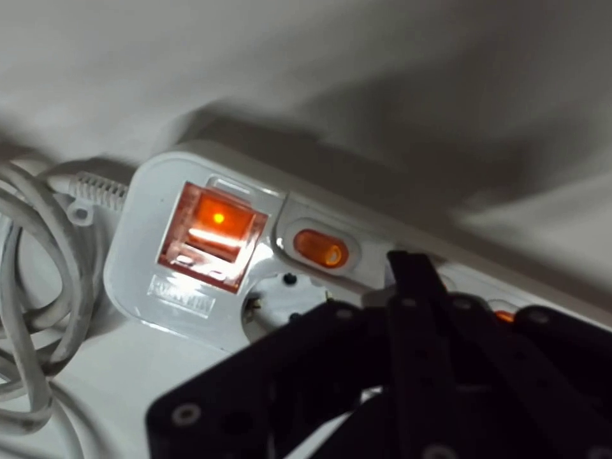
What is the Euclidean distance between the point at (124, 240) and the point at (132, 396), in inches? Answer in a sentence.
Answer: A string stretched from the point at (124, 240) to the point at (132, 396) would measure 4.3in.
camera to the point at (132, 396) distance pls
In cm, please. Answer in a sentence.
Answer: Looking through the camera, the point at (132, 396) is about 24.9cm away.
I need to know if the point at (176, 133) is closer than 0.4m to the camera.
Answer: yes
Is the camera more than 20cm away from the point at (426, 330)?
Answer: no
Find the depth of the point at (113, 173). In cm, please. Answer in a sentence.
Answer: The z-distance from the camera to the point at (113, 173) is 21.6cm.
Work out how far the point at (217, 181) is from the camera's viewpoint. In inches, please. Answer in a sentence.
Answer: The point at (217, 181) sits 6.9in from the camera.
